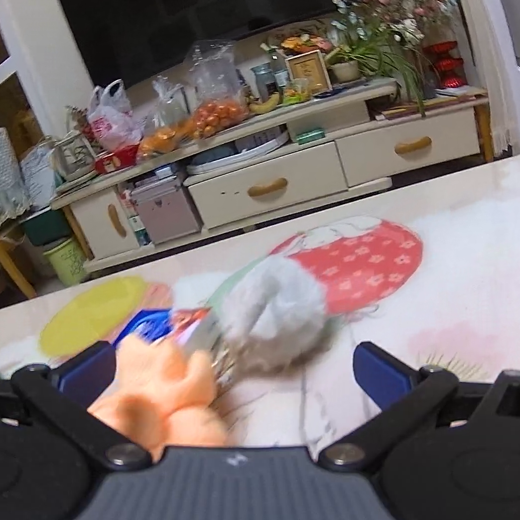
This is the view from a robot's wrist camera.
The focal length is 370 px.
Q: In the real world, how wide is the grey fluffy ball at pixel (278, 312)? Measure in mm. Format: JSON
A: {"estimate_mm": 61}
Q: Kindly provide the distance between the chair at pixel (4, 259) and the orange cloth at pixel (164, 402). Measure in mm. Format: JSON
A: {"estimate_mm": 1471}
Q: Distance of the orange cloth at pixel (164, 402) from the lens? Measure in mm. Format: JSON
A: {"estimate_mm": 146}
Q: Tell which is farther away: the table at pixel (487, 247) or the chair at pixel (4, 259). Format: JSON
A: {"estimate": "chair"}
